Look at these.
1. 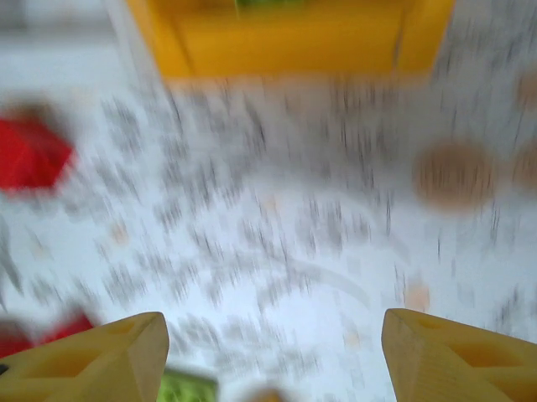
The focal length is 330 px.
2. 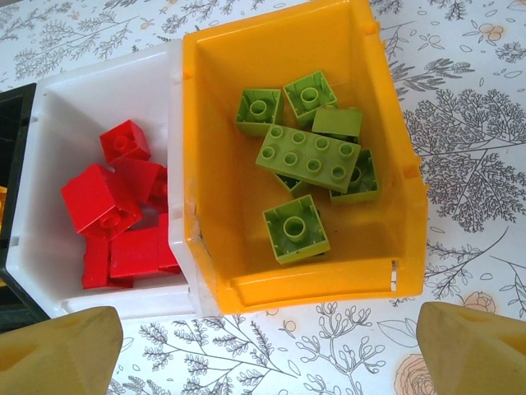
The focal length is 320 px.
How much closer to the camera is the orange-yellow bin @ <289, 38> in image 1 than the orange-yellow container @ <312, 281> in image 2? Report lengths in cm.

4.8 cm

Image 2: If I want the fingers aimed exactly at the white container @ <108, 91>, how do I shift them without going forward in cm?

12.0 cm to the left and 4.2 cm up

